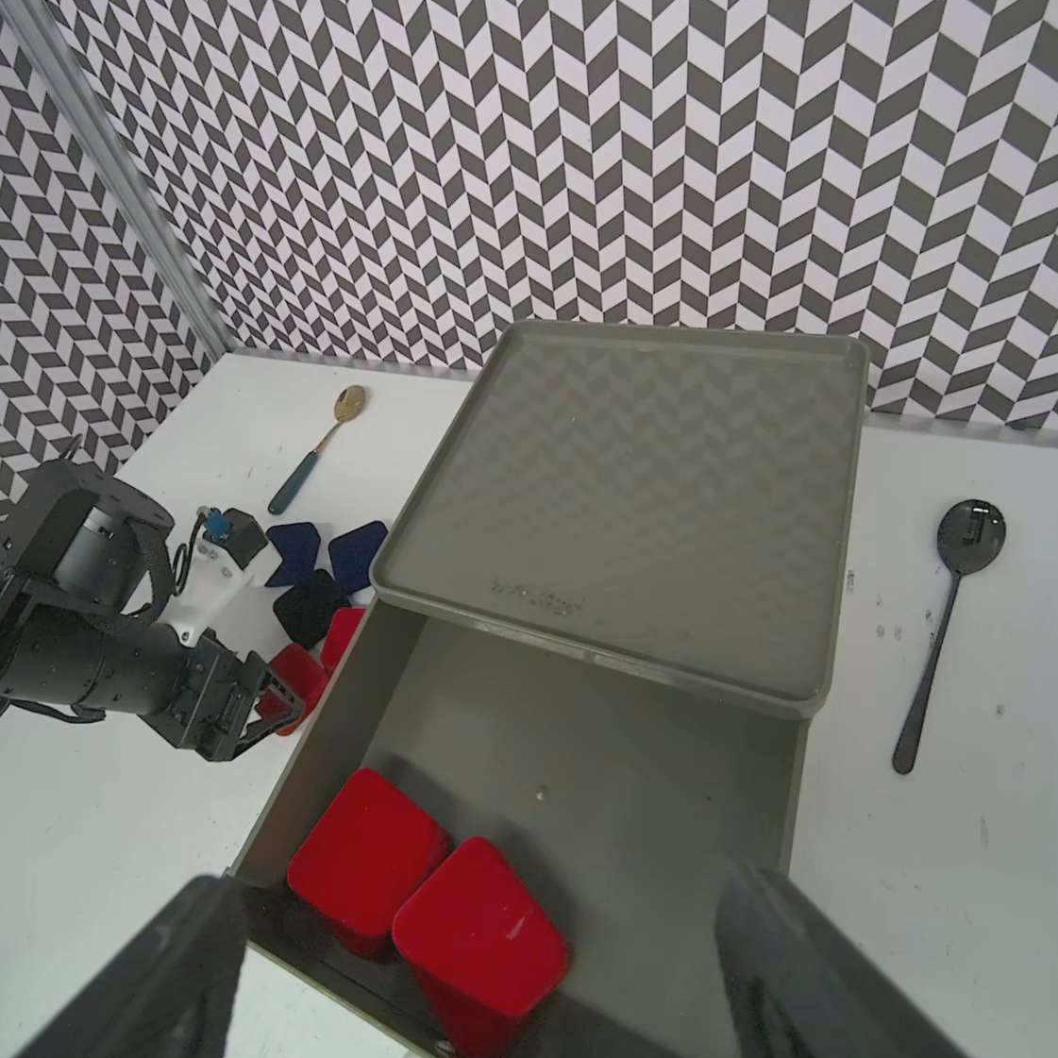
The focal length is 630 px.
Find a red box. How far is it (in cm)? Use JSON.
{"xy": [370, 850], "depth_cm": 27.0}
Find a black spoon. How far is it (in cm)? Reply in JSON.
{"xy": [974, 529], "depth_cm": 44.6}
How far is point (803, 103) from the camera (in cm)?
40.1
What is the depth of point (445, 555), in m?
0.300
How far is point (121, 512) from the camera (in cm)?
35.0
